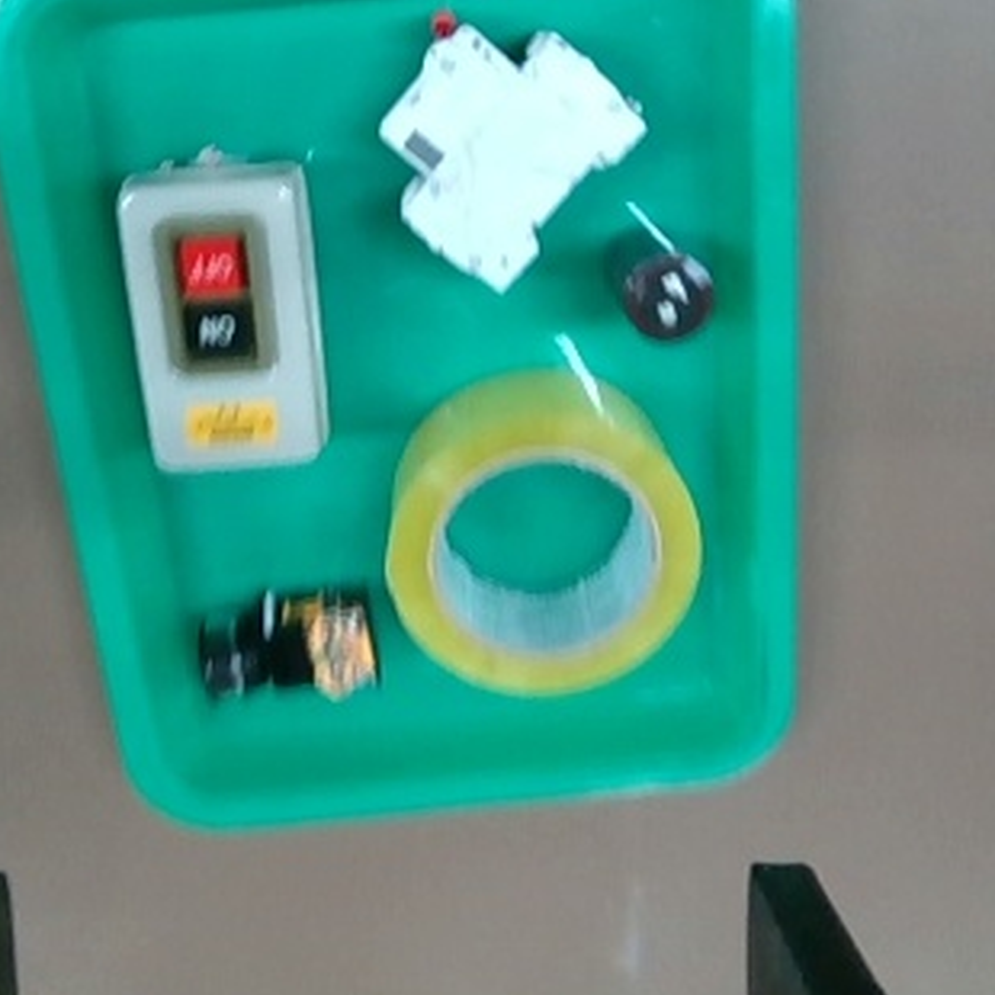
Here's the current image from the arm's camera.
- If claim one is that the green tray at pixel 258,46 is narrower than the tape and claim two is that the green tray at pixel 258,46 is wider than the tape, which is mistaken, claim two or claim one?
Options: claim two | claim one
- claim one
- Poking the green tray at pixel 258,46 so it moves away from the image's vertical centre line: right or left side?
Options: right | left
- right
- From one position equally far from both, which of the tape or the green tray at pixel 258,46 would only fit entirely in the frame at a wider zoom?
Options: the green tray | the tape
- the green tray
